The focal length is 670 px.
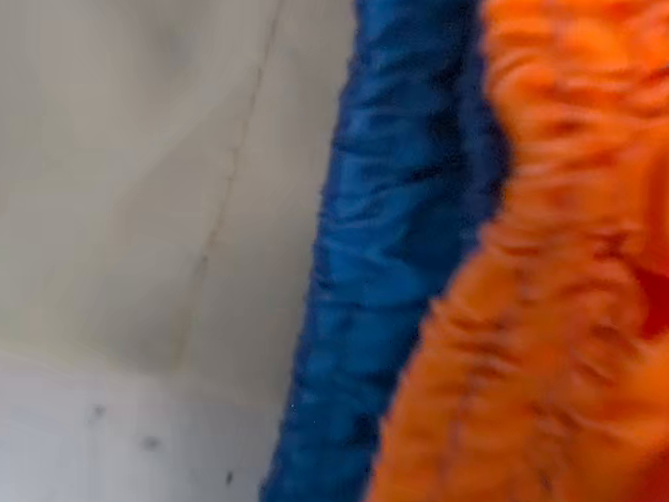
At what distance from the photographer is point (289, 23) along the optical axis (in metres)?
0.12

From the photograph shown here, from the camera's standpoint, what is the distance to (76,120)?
11.3cm

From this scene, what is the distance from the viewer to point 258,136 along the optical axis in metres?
0.12

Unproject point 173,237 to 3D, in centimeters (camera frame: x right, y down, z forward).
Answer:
(-2.5, -0.1, 11.5)

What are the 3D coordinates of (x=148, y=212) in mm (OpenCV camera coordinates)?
(-28, -5, 114)

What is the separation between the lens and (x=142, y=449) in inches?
4.55

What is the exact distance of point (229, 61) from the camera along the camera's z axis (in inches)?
4.51

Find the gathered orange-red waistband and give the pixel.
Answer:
(535,290)

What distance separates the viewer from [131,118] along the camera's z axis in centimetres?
11.3

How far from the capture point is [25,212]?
11.3 centimetres

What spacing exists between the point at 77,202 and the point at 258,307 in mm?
31

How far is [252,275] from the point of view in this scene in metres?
0.12
